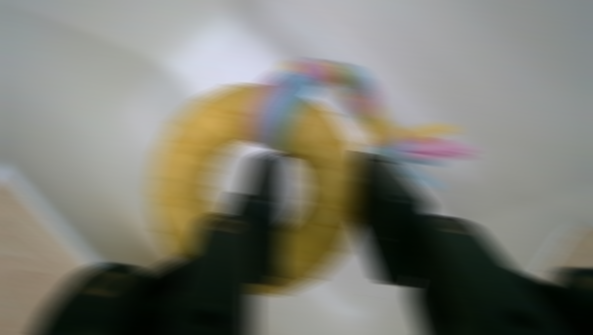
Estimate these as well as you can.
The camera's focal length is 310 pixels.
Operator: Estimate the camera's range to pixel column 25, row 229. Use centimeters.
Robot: Measured from the camera, pixel column 25, row 229 is 20.5 cm away.
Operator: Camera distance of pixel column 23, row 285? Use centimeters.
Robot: The z-distance from the camera to pixel column 23, row 285 is 19.9 cm.
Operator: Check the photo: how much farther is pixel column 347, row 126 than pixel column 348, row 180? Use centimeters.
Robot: Pixel column 347, row 126 sits deeper in the scene than pixel column 348, row 180, by 13.8 cm.
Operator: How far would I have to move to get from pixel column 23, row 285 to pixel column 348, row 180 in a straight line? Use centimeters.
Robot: The real-world distance between pixel column 23, row 285 and pixel column 348, row 180 is approximately 23.4 cm.
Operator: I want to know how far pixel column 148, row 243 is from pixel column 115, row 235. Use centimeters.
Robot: The 3D distance between pixel column 148, row 243 and pixel column 115, row 235 comes to 2.4 cm.
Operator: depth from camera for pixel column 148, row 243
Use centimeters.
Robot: Measured from the camera, pixel column 148, row 243 is 20.9 cm away.
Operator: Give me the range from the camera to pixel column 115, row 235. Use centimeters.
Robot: Along the camera's viewing axis, pixel column 115, row 235 is 20.9 cm out.
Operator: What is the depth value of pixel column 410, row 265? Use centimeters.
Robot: The estimated depth of pixel column 410, row 265 from the camera is 7.7 cm.
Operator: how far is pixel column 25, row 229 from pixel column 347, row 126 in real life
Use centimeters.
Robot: The Euclidean distance from pixel column 347, row 126 to pixel column 25, row 229 measures 23.7 cm.
